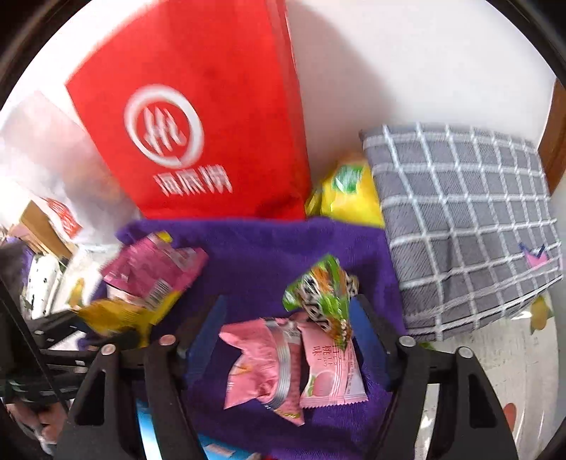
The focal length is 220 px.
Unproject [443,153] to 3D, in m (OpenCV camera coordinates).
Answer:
(0.182, -0.102, 0.191)

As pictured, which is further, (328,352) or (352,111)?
(352,111)

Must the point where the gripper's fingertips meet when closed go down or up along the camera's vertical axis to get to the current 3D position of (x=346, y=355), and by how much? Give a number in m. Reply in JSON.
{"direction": "down", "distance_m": 0.049}

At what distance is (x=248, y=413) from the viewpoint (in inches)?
5.49

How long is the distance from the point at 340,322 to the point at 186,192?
19.9 centimetres

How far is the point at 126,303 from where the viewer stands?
147 millimetres

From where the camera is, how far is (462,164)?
18.6cm

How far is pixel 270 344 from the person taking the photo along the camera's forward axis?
0.452 feet

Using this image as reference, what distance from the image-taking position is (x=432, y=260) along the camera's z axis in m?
0.161

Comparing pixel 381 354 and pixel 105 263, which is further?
pixel 105 263

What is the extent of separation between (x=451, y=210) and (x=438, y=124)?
11.7cm

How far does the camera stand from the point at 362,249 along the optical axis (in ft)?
0.651

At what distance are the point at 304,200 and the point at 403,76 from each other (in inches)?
7.96

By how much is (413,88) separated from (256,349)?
0.320 meters

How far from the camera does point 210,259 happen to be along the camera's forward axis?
0.804ft

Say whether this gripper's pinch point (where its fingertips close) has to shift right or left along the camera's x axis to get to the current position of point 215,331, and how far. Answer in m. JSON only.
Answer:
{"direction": "left", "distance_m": 0.034}

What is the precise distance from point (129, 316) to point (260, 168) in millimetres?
175

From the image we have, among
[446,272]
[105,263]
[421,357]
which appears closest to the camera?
[421,357]

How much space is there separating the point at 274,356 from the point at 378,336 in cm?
8.2

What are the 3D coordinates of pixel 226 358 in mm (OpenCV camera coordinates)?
(-56, 108, 174)

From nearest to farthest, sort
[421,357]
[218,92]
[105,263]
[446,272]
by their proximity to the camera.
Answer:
[421,357] → [218,92] → [446,272] → [105,263]

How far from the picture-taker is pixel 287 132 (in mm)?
158

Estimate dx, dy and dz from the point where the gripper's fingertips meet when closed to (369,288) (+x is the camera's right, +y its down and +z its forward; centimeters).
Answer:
(7.0, 0.5, 4.9)

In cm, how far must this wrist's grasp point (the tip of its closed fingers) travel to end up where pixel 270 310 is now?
7.9

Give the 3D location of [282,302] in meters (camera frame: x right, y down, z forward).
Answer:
(-0.004, 0.058, 0.202)

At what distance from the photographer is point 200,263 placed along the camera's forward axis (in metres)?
0.237

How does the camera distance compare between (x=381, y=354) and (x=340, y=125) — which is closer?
(x=381, y=354)
